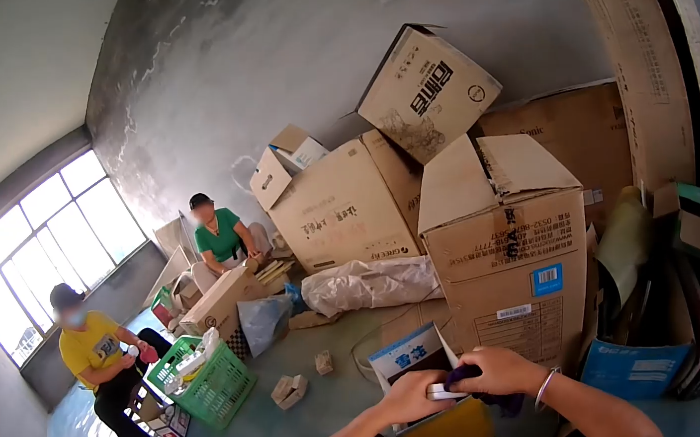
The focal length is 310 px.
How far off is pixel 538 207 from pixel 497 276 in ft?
0.499

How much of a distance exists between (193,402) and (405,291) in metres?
1.003

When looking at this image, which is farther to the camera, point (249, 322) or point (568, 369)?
point (249, 322)

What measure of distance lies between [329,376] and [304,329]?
415 mm

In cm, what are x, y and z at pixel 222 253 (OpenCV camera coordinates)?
(-94.6, 24.4, 213.2)

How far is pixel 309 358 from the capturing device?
125.5 cm

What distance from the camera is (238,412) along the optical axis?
3.566 feet

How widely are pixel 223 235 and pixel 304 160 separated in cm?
101.7

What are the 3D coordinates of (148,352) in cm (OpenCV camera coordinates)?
(-103.1, 66.2, 120.8)

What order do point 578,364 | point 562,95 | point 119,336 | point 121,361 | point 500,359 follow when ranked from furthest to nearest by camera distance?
point 119,336
point 121,361
point 562,95
point 578,364
point 500,359

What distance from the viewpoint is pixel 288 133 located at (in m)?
1.567

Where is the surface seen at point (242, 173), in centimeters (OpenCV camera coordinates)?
(-85.1, -37.6, 233.4)

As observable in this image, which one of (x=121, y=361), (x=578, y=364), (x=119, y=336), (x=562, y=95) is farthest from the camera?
(x=119, y=336)

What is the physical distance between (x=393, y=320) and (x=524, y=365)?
971 millimetres

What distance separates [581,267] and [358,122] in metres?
1.496

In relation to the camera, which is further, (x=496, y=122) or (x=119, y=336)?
(x=119, y=336)

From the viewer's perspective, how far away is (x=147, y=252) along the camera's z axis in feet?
14.118

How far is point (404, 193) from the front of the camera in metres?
1.330

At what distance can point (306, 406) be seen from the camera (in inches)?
39.49

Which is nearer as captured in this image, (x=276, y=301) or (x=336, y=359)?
(x=336, y=359)

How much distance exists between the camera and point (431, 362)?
773mm

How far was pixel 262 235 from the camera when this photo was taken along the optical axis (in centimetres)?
234.0

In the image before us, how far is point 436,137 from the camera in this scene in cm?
118.9
